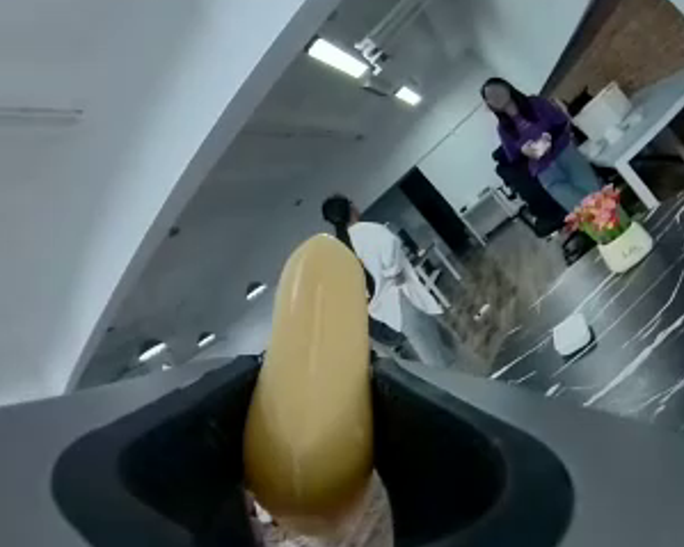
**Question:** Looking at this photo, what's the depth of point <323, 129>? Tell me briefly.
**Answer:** Somewhere near 16.3 ft.

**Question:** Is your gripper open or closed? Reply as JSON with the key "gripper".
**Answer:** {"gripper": "open"}

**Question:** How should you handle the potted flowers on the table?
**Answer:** Grip the pot gently, keeping it upright

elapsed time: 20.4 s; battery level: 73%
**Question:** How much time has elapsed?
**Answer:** 20.4 s

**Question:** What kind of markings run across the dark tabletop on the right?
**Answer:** White, marble-like streaks

